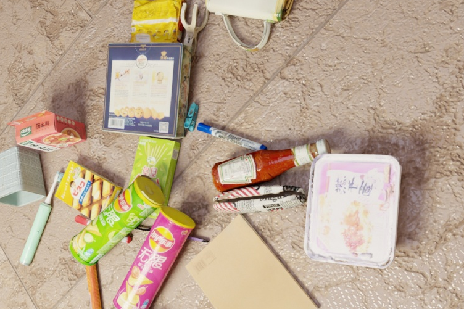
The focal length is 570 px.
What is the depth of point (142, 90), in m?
1.109
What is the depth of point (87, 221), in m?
1.165
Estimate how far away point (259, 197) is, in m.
0.953
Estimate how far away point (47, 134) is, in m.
1.196
